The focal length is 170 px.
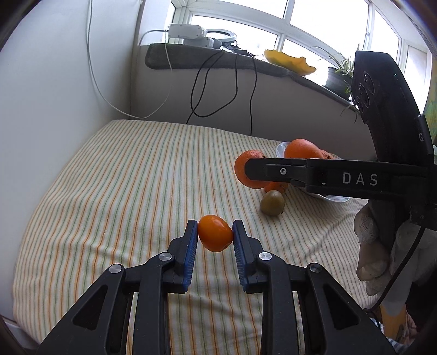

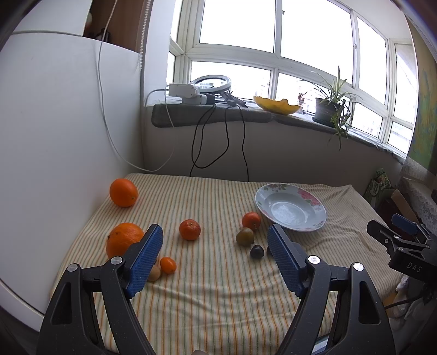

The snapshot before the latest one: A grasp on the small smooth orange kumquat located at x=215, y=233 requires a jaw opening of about 23 millimeters.
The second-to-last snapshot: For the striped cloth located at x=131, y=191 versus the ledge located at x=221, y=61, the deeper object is the ledge.
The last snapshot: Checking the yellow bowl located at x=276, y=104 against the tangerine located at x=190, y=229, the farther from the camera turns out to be the yellow bowl.
